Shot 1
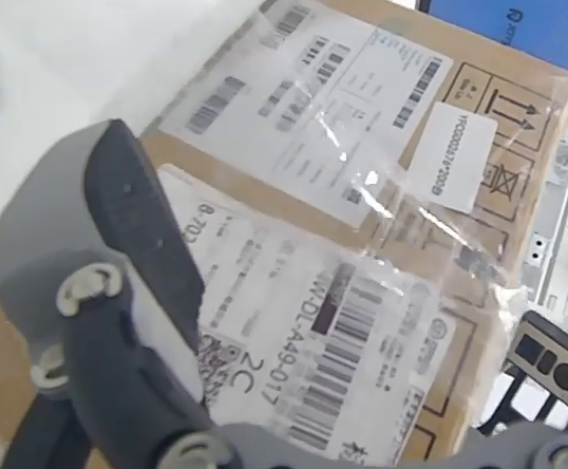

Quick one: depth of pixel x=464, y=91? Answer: 21.4 cm
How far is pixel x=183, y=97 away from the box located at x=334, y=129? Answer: 6.8 cm
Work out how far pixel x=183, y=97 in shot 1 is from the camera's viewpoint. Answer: 22.5 cm
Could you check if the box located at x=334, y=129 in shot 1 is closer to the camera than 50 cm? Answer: Yes
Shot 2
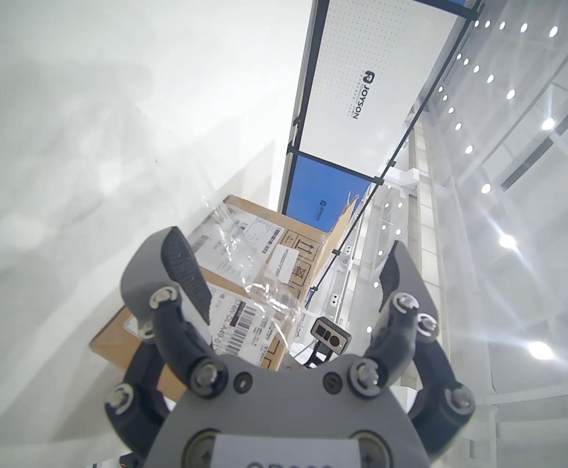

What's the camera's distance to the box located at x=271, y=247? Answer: 26.6 cm
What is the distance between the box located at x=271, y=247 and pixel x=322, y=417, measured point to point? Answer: 21.4 cm
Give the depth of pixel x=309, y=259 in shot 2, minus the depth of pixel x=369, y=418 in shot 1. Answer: 10.0 cm
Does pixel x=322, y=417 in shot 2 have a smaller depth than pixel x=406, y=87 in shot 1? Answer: Yes
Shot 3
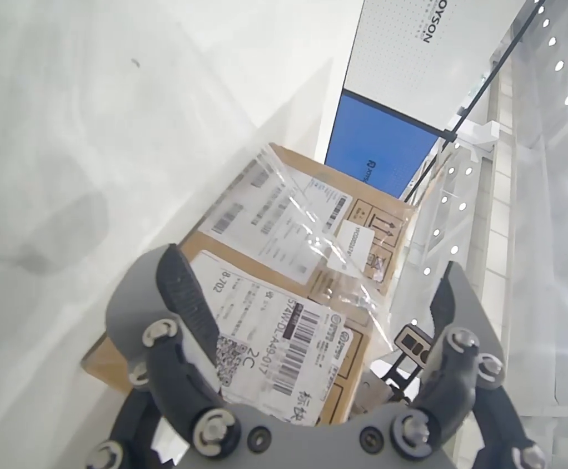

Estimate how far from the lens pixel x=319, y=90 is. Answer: 34.1 cm
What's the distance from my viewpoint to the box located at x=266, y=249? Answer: 20.8 cm
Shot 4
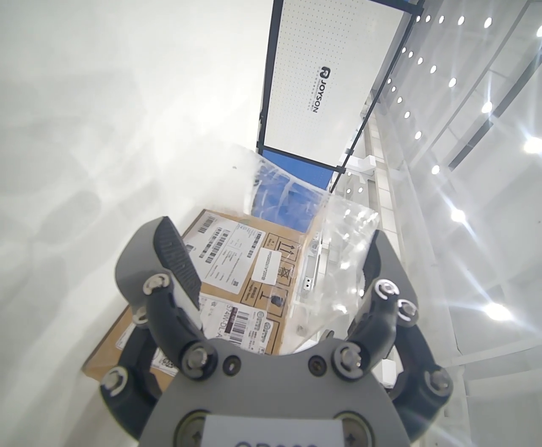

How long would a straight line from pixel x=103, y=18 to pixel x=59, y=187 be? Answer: 9.5 cm
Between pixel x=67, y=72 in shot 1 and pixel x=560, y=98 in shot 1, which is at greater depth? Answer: Pixel x=560, y=98 in shot 1
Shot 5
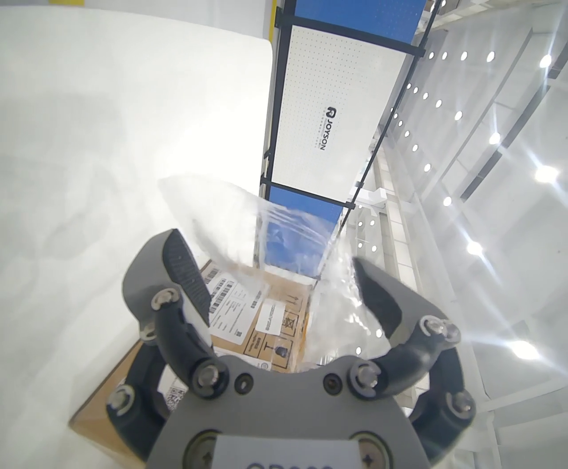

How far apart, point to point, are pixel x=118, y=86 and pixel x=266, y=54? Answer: 25.5 cm
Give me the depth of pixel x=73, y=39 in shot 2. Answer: 9.2 cm
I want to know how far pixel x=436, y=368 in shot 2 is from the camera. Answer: 7.2 cm
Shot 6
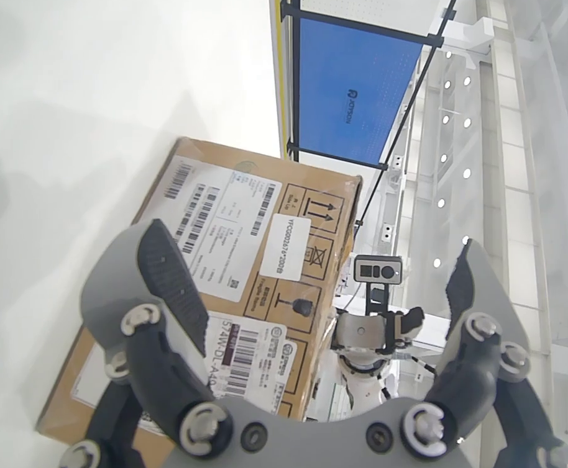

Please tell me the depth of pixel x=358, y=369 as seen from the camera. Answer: 38.4 cm
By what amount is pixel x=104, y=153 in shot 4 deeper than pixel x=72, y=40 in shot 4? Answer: 4.0 cm
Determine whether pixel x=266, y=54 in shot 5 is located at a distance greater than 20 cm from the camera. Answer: Yes
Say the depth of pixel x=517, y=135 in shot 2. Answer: 425.8 cm
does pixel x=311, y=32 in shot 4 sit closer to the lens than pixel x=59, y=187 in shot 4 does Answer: No
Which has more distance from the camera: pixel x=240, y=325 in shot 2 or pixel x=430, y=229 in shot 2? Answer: Pixel x=430, y=229 in shot 2
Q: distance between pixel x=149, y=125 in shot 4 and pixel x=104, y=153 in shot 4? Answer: 4.4 cm
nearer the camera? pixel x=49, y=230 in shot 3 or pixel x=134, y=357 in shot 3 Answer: Pixel x=134, y=357 in shot 3
